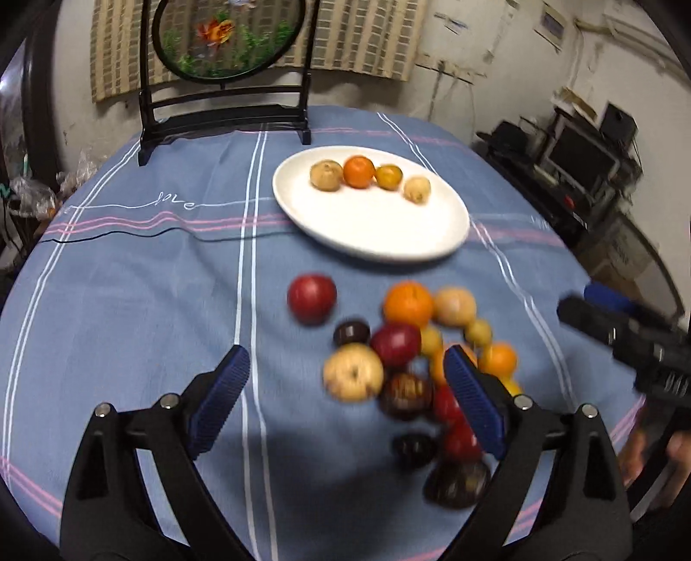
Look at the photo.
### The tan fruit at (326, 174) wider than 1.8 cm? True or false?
True.

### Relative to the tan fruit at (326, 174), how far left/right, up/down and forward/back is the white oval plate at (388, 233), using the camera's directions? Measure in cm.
7.5 to the right; 8.0 down; 1.7 back

